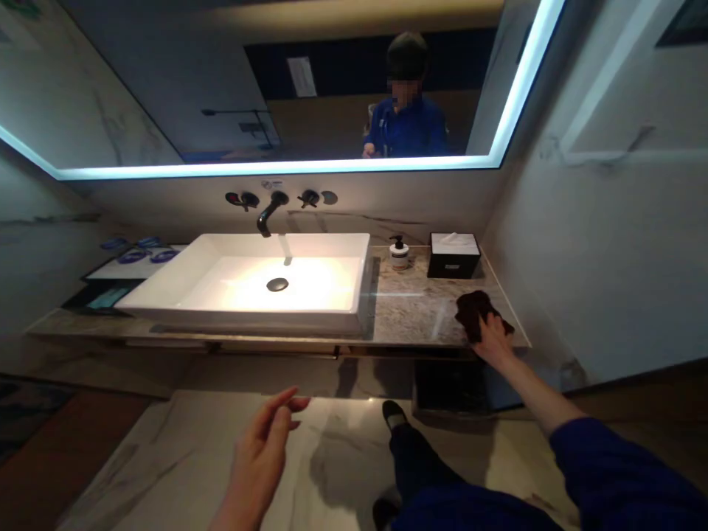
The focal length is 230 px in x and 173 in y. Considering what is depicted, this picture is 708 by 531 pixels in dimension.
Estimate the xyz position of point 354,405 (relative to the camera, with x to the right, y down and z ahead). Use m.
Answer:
(0.006, 0.906, 1.130)

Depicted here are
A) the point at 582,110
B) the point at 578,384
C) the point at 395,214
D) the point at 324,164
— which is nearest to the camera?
the point at 578,384

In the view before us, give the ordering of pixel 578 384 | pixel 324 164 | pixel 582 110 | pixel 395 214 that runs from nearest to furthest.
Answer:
pixel 578 384
pixel 582 110
pixel 324 164
pixel 395 214

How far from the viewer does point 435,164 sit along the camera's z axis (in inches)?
24.70

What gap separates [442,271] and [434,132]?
1062 millimetres

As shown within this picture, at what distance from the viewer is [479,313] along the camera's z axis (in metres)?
0.503

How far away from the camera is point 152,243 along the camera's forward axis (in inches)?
36.63

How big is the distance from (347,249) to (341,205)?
8.04 inches

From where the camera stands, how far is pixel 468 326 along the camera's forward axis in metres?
0.473

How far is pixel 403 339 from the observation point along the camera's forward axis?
619mm

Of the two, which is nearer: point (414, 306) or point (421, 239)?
point (414, 306)

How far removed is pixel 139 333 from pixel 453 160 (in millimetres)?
1135

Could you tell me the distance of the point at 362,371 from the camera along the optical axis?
1.291 m

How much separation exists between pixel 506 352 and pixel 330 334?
430mm

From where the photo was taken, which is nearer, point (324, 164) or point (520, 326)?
point (520, 326)

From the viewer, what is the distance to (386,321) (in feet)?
2.202

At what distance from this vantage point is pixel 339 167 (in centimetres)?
73.1

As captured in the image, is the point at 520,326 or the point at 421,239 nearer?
the point at 520,326

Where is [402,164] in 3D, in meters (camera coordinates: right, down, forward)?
(0.145, -0.394, 0.679)

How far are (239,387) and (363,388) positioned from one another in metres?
0.751

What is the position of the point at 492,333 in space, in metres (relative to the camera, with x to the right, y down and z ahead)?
(0.297, 0.193, 0.470)

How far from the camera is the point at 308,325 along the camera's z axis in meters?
0.660

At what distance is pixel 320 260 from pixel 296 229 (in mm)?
210
